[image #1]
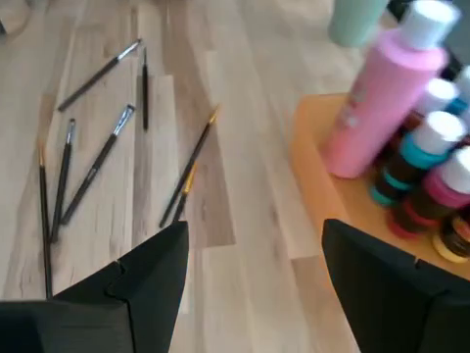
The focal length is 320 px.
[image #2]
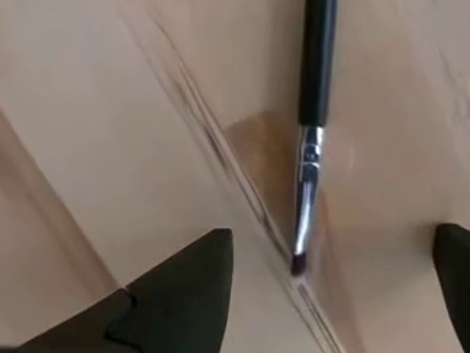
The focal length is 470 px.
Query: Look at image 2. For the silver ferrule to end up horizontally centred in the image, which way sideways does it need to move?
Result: Left
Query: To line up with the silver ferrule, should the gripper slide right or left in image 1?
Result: Left
